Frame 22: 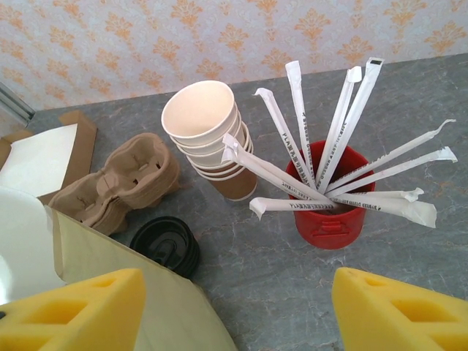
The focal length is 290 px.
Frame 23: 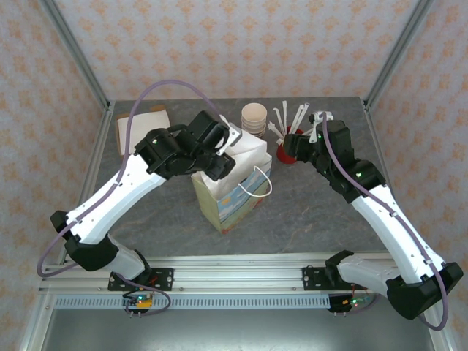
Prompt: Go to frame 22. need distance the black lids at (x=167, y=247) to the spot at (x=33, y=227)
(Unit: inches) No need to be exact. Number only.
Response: 9

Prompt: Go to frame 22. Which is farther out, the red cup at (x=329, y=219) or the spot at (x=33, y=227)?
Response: red cup at (x=329, y=219)

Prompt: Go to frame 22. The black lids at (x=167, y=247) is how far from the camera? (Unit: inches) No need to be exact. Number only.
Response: 16

